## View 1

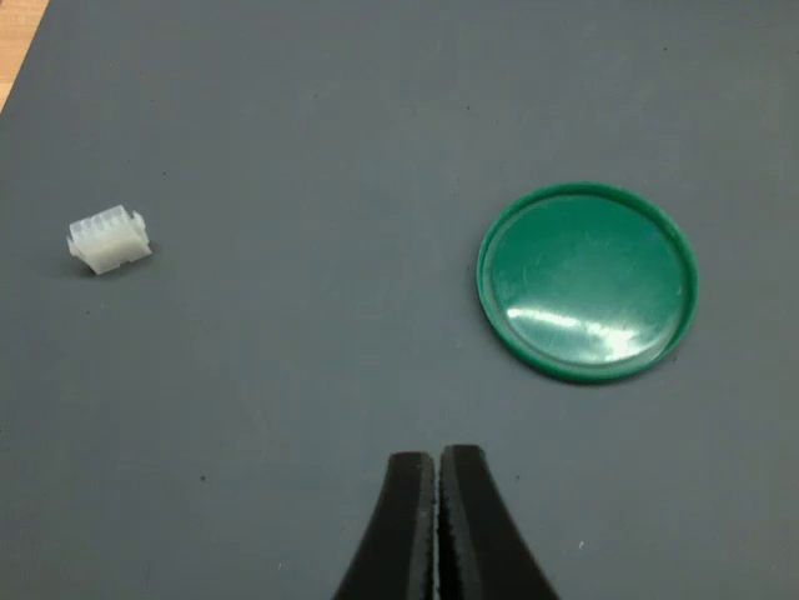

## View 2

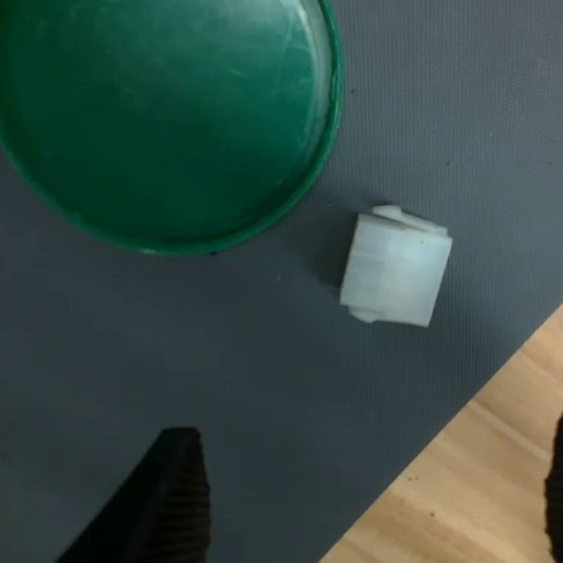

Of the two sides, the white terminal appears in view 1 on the left.
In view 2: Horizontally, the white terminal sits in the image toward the right.
